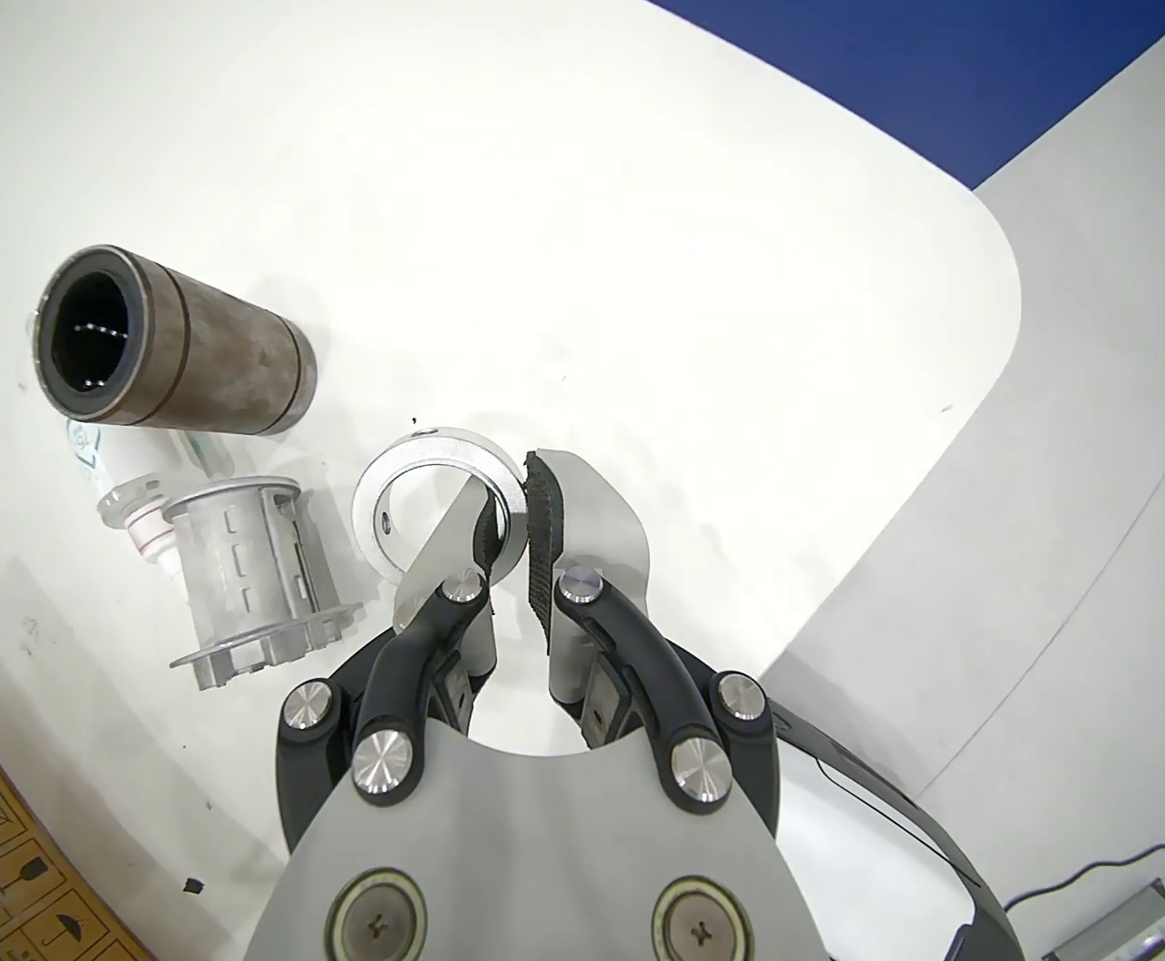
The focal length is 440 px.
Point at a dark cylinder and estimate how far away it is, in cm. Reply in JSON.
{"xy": [182, 354], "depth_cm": 12.4}
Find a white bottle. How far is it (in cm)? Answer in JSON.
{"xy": [123, 490], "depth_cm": 15.5}
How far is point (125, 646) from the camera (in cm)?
20.2
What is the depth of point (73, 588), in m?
0.207
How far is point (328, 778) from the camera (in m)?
0.063
